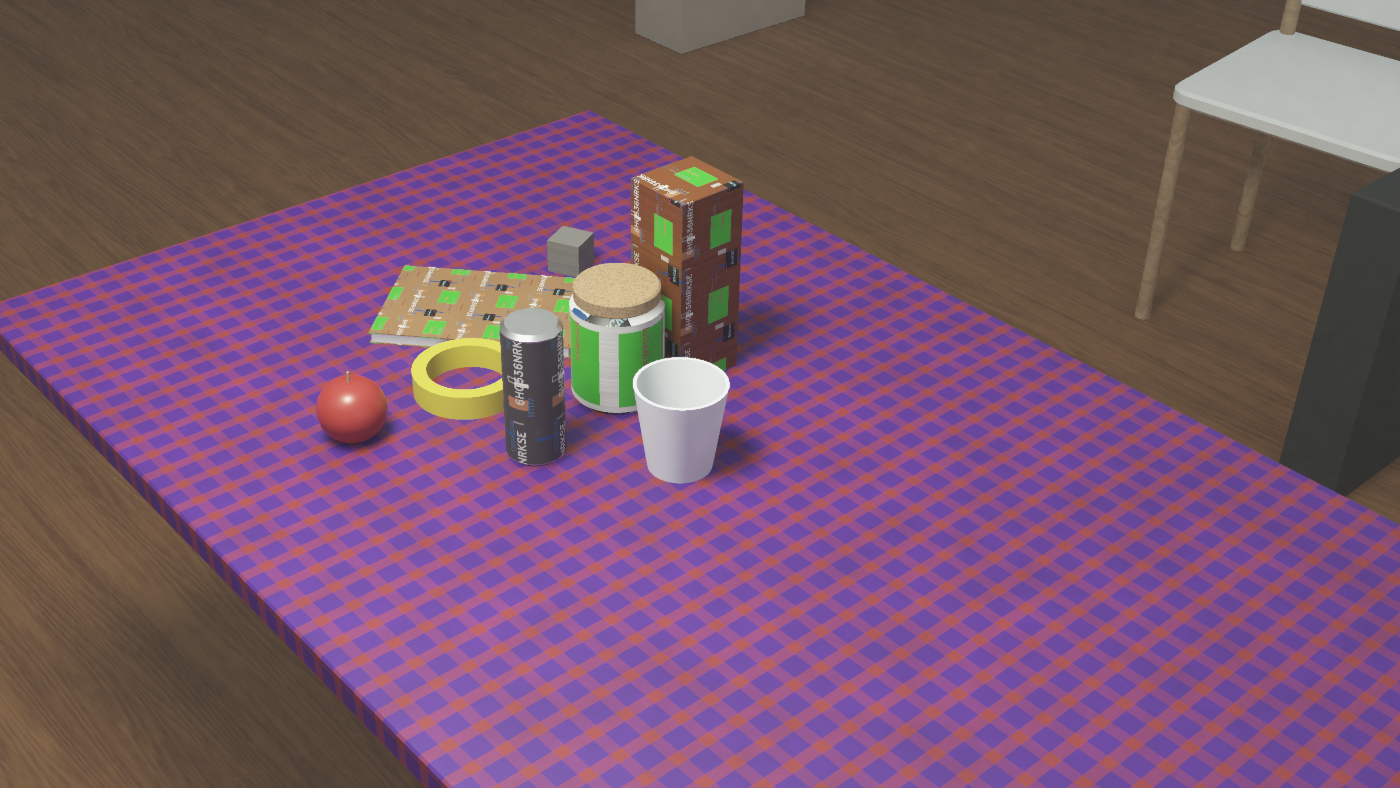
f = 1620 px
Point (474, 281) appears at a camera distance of 1.66 m.
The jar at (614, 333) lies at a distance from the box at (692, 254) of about 0.10 m.
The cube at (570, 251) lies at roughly 1.68 m from the camera.
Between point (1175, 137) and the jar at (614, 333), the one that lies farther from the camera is point (1175, 137).
